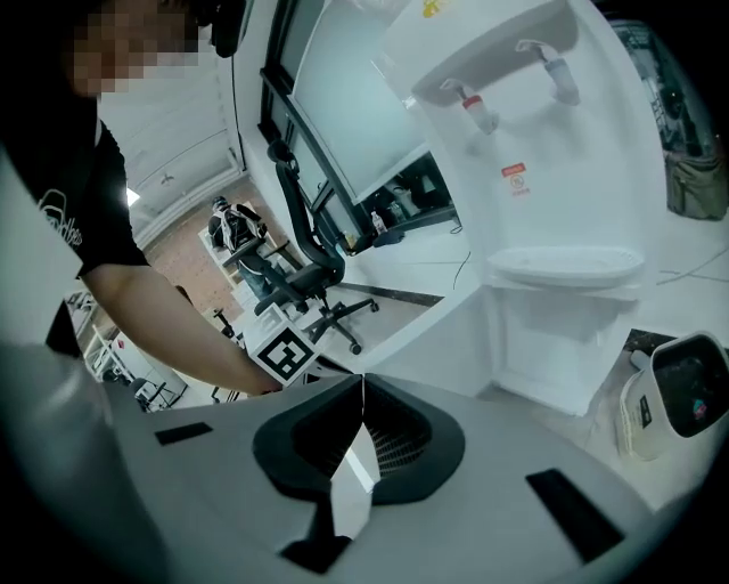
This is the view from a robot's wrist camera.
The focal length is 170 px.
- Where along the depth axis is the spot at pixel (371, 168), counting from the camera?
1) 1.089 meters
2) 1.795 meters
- 1
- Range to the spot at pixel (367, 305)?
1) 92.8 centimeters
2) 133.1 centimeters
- 2
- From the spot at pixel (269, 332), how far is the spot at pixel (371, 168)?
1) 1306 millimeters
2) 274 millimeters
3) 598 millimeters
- 1
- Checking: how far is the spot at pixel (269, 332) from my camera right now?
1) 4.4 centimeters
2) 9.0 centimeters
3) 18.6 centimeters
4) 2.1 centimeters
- 3
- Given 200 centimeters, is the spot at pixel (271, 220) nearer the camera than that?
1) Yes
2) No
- 2
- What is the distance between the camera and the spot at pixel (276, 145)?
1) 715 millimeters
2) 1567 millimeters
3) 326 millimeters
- 1
